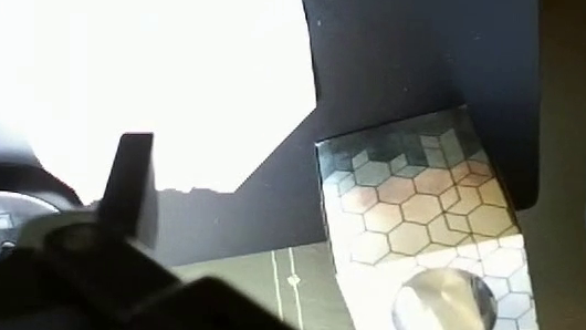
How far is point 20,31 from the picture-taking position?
0.52 metres

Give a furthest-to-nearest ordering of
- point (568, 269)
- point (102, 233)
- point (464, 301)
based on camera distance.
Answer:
point (568, 269) > point (464, 301) > point (102, 233)

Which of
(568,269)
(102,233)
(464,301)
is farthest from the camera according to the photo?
(568,269)

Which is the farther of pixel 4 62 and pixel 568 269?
pixel 568 269

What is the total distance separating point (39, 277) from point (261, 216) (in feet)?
1.79

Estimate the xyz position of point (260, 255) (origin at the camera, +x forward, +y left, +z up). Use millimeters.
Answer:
(715, 30, -77)

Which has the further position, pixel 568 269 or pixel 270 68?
pixel 568 269

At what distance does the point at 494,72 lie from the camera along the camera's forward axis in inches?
22.78

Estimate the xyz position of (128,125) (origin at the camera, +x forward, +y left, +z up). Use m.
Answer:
(0.584, 0.120, 0.029)

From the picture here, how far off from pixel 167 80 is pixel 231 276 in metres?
0.22

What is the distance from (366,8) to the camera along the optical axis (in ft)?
1.76

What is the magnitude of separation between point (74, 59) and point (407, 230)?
248mm

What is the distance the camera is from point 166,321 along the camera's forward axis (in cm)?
9.3

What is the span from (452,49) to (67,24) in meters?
0.26

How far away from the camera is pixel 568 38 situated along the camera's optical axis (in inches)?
37.66

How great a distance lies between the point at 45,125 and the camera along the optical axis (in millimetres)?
578

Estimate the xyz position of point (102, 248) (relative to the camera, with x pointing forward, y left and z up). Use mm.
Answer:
(115, 27, -12)

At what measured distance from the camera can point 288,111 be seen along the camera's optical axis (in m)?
0.59

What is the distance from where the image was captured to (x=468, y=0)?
53.8 cm

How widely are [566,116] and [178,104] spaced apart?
1.557 feet

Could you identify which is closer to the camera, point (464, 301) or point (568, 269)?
point (464, 301)

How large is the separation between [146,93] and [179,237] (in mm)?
149

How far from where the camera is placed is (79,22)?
1.713ft
